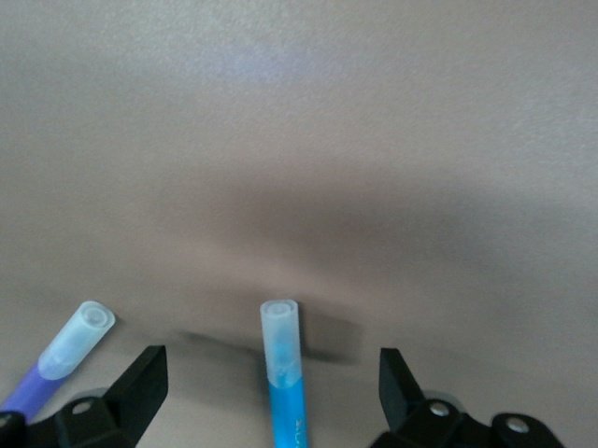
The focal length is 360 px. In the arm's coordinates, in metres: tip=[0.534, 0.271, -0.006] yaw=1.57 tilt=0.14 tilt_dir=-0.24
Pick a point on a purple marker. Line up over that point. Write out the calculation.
Purple marker: at (59, 362)
Where the gripper would land: (277, 356)
Error right in the image ≈ -0.093 m
Error up in the image ≈ 0.004 m
Image right, in the arm's axes = (cos(yaw), sin(yaw)) = (cos(1.57), sin(1.57)) = (0.001, 1.000)
Image up, in the arm's axes = (-sin(yaw), cos(yaw)) = (-1.000, 0.001)
Move = error right · image right + error up · image up = -0.093 · (0.001, 1.000) + 0.004 · (-1.000, 0.001) = (-0.004, -0.093) m
Goal = tip + move = (0.534, 0.271) + (-0.004, -0.093) = (0.530, 0.178) m
Distance to move = √((-0.004)² + (-0.093)²) = 0.093 m
Lined up before the move (within 0.02 m)? 0.093 ≥ 0.02, so no
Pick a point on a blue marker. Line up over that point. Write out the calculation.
Blue marker: at (282, 369)
Where the gripper would land: (277, 356)
Error right in the image ≈ 0.003 m
Error up in the image ≈ 0.001 m
Image right, in the arm's axes = (cos(yaw), sin(yaw)) = (cos(1.57), sin(1.57)) = (0.001, 1.000)
Image up, in the arm's axes = (-sin(yaw), cos(yaw)) = (-1.000, 0.001)
Move = error right · image right + error up · image up = 0.003 · (0.001, 1.000) + 0.001 · (-1.000, 0.001) = (-0.001, 0.003) m
Goal = tip + move = (0.534, 0.271) + (-0.001, 0.003) = (0.533, 0.274) m
Distance to move = √((-0.001)² + 0.003²) = 0.003 m
Lined up before the move (within 0.02 m)? 0.003 < 0.02, so yes
